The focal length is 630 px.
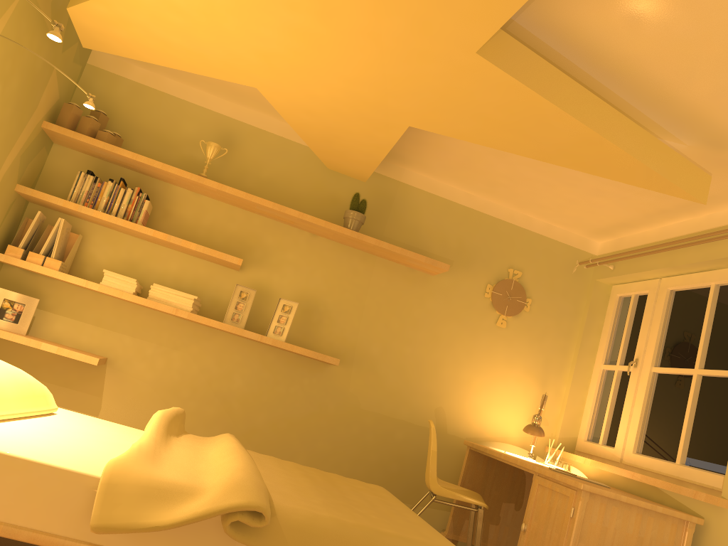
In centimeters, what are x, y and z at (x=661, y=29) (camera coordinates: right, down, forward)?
(110, -90, 233)

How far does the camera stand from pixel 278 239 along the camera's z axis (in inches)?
165

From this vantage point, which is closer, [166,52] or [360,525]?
[360,525]

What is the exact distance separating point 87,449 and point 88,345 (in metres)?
1.93

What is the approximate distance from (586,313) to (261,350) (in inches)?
93.5

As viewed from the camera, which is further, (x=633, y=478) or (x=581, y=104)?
(x=633, y=478)

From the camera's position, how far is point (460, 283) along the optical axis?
4464 mm

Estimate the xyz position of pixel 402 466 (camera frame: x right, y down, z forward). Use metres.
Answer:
(0.25, 1.29, 4.22)

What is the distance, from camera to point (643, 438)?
3858 millimetres

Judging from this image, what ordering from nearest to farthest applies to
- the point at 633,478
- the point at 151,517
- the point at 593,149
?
the point at 151,517 → the point at 593,149 → the point at 633,478

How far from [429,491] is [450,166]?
6.78 feet

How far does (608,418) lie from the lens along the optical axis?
4233 mm

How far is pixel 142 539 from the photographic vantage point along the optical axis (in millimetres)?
1798

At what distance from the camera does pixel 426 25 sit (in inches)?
90.9

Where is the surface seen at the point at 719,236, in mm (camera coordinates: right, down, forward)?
(2020, -208, 3586)

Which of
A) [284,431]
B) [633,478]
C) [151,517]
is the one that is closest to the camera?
[151,517]

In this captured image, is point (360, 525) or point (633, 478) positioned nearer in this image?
point (360, 525)

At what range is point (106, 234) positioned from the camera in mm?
3943

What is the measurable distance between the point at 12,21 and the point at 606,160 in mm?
2793

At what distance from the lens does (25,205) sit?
382 cm

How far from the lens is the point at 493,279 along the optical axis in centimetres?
453

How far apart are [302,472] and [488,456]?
188cm

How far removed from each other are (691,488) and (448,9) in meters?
2.80
